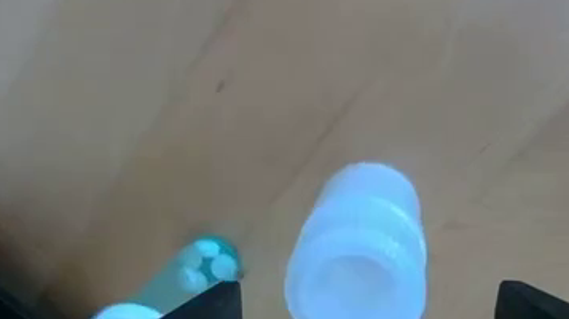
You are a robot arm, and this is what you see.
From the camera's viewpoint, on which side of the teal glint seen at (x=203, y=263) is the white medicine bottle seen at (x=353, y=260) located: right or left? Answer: Right.
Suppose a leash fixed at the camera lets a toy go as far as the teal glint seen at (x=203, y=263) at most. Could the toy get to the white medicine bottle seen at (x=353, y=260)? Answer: Yes.
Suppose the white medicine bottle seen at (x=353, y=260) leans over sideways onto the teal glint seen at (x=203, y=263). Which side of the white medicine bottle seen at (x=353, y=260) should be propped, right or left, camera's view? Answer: Left.
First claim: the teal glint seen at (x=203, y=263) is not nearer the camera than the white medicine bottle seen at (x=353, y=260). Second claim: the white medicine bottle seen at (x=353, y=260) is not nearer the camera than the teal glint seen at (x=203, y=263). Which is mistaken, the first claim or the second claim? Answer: The second claim.
